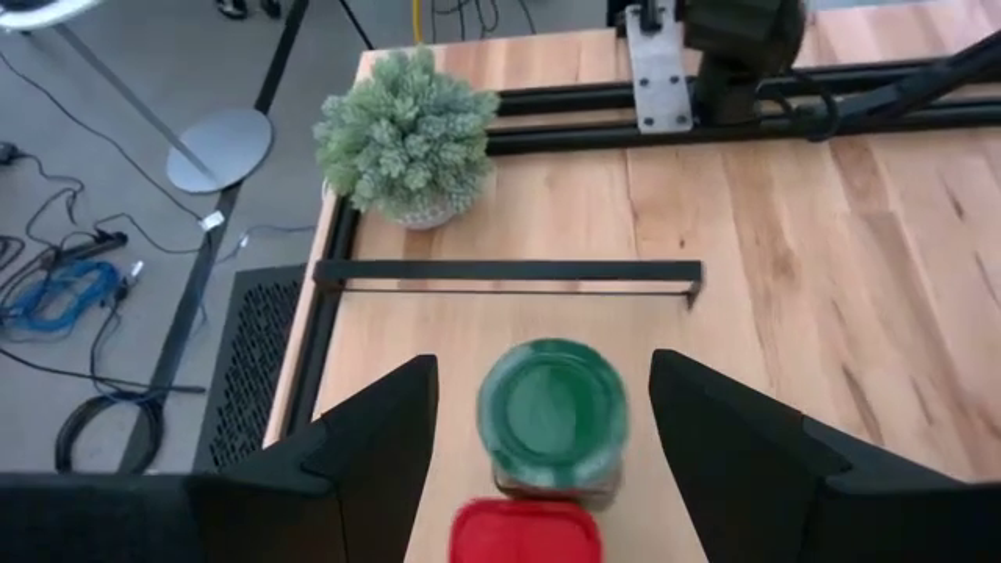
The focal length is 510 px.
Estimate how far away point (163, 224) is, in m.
1.679
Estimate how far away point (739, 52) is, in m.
0.395
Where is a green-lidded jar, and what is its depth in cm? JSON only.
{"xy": [551, 407], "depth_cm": 14.7}
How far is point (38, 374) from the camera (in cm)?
146.6
